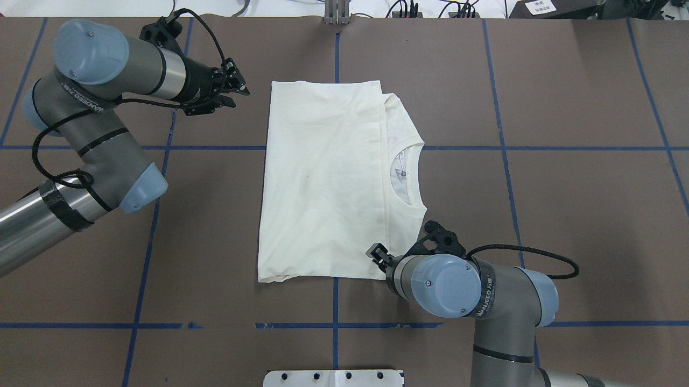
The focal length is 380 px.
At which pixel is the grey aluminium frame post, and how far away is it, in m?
(336, 12), 0.994 m
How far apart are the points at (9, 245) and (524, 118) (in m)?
1.014
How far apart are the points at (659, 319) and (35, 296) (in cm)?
127.2
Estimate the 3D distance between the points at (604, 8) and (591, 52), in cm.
25.9
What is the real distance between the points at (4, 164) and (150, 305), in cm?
49.8
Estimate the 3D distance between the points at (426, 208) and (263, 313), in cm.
41.3
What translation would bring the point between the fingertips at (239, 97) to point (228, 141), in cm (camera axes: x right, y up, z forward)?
-6.5, -7.1, 13.6
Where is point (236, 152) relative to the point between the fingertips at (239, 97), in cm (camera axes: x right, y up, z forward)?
-4.4, -10.0, 12.8
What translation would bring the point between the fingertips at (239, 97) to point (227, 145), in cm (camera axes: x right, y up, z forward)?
-6.6, -8.3, 13.3
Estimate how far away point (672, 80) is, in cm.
97.9
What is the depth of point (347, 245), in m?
0.794
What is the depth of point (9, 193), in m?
0.850
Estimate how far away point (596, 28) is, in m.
1.034
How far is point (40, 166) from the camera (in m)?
0.865
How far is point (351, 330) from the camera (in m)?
0.757
